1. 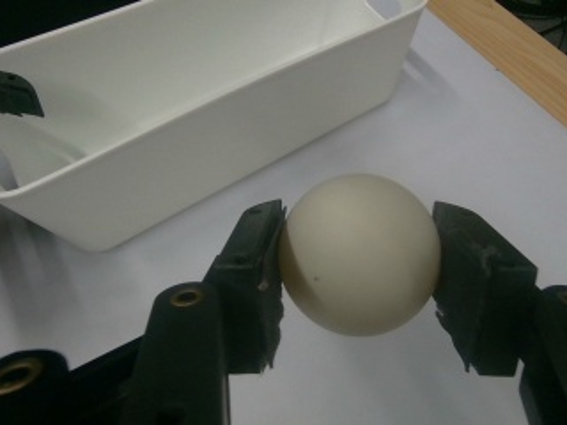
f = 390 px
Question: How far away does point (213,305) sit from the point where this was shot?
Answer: Around 6.9 cm.

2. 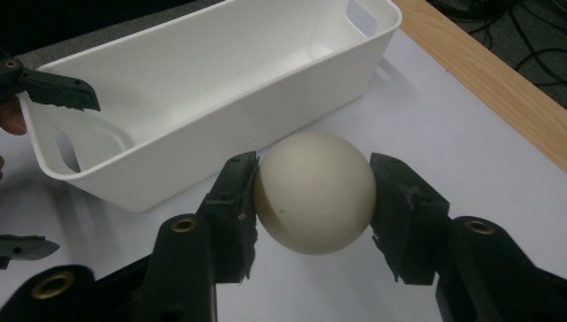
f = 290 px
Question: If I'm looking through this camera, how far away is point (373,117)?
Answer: Approximately 30.4 cm.

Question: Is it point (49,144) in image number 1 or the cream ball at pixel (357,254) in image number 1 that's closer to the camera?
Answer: I'd say the cream ball at pixel (357,254) in image number 1.

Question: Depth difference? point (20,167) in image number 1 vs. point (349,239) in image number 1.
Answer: Point (20,167) in image number 1 is farther by 16.5 cm.

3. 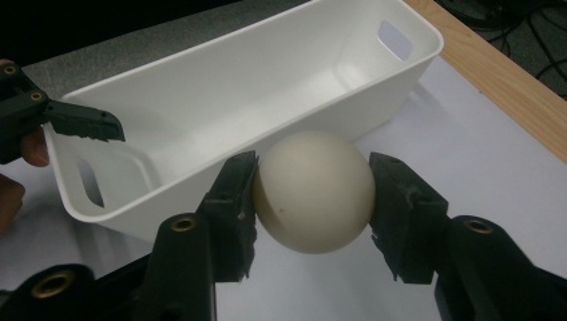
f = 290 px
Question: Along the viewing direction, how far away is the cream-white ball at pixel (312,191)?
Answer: Depth: 8.2 cm.

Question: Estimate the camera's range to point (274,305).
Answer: Approximately 22.1 cm.

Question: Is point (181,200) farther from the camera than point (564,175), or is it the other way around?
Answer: Point (564,175), I'd say.

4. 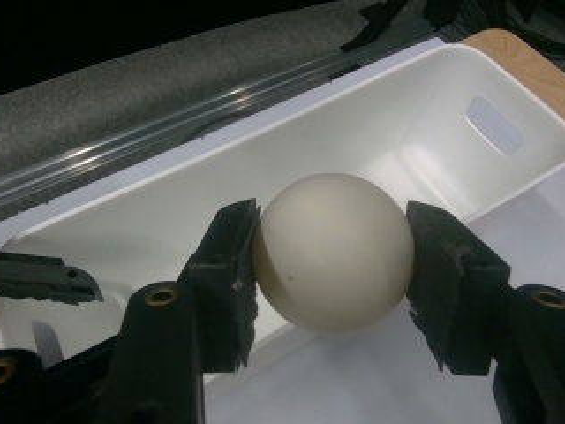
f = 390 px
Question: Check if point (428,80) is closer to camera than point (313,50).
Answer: yes

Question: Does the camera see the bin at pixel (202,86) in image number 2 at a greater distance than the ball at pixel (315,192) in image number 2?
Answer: yes

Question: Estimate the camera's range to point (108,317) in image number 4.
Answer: 23.5 cm.

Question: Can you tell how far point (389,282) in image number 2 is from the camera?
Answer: It's roughly 23.3 cm from the lens.

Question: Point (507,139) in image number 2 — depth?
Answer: The depth is 29.8 cm.

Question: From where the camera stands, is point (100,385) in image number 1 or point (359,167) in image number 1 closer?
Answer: Point (100,385) in image number 1, by the look of it.

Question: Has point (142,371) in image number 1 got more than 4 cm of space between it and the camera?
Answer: yes

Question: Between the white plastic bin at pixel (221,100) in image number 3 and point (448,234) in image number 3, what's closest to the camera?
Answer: Point (448,234) in image number 3, by the look of it.

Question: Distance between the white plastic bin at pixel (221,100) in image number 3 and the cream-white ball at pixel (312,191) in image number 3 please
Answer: Around 21.0 cm.

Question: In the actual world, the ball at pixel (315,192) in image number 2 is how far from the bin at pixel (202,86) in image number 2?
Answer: 24.5 cm

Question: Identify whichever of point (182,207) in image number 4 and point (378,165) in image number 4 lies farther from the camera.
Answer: Point (378,165) in image number 4 is further.

